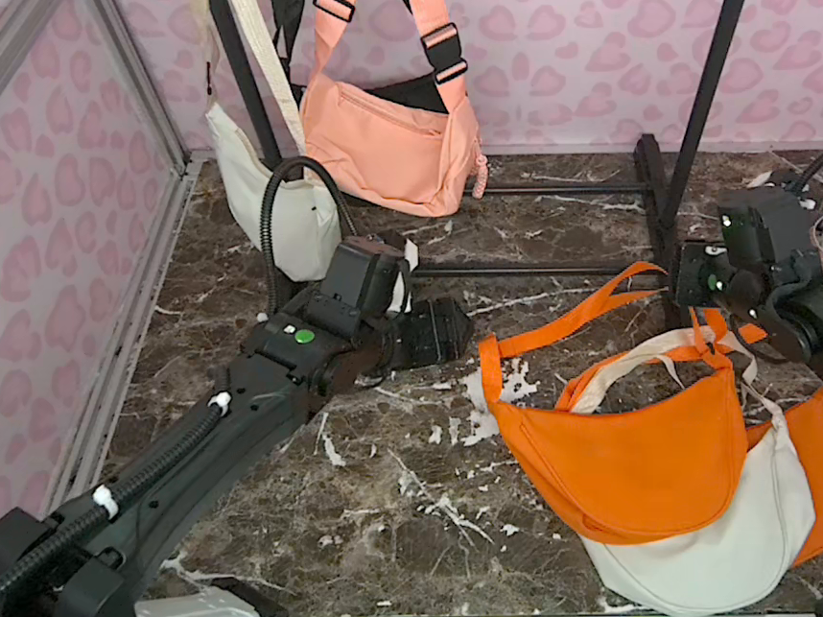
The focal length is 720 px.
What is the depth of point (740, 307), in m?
0.644
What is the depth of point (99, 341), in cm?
105.0
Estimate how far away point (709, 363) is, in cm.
94.1
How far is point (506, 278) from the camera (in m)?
1.065
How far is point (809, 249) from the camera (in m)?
0.601
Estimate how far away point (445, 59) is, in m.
0.801
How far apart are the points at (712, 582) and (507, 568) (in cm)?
22.4
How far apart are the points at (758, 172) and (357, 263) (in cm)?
82.1
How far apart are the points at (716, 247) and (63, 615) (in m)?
0.597
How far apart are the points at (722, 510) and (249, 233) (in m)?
0.714
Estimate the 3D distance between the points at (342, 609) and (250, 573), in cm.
11.5
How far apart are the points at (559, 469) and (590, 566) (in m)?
0.116
